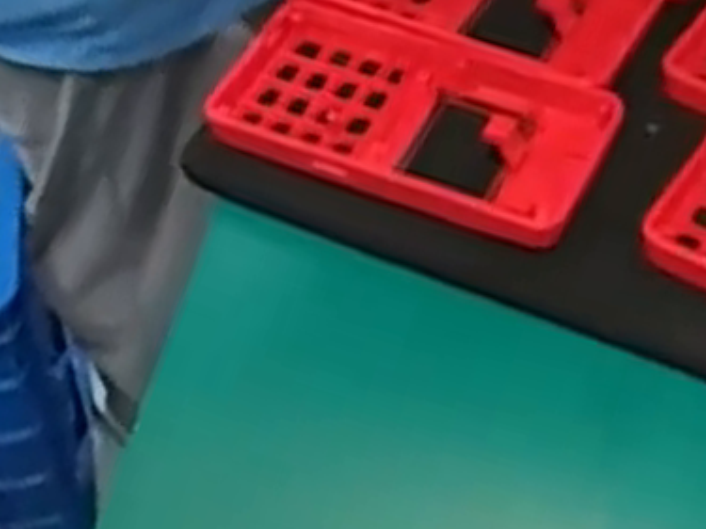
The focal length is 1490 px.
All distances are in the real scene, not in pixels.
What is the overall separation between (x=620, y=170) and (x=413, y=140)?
0.066 meters

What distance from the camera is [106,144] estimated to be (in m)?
0.831

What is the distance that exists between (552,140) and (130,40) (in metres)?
0.325

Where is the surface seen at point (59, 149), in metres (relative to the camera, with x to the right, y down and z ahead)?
(-0.170, -0.067, 0.856)

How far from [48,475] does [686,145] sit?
688 millimetres

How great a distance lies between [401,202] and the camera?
1.487 feet

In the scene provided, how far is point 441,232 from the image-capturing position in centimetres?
45.3

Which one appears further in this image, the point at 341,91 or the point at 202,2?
the point at 202,2

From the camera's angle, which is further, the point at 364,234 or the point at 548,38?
the point at 548,38

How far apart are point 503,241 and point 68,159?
469 mm

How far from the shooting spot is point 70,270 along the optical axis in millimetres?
972

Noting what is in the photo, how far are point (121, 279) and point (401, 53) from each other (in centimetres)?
56.5

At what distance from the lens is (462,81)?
1.595 ft

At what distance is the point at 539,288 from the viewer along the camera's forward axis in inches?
17.41

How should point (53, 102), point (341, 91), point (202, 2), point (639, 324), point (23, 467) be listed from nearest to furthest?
point (639, 324) → point (341, 91) → point (202, 2) → point (53, 102) → point (23, 467)

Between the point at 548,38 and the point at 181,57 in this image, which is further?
the point at 181,57

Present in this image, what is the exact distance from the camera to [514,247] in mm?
447

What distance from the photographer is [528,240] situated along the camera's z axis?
0.444m

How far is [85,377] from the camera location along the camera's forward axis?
1.243 metres

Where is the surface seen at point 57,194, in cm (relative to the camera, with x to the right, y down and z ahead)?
(-18.1, -4.3, 90.6)

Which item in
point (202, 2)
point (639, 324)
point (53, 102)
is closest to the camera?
point (639, 324)

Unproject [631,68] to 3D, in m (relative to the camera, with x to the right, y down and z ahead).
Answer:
(0.092, -0.064, 0.490)

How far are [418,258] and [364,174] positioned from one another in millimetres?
31
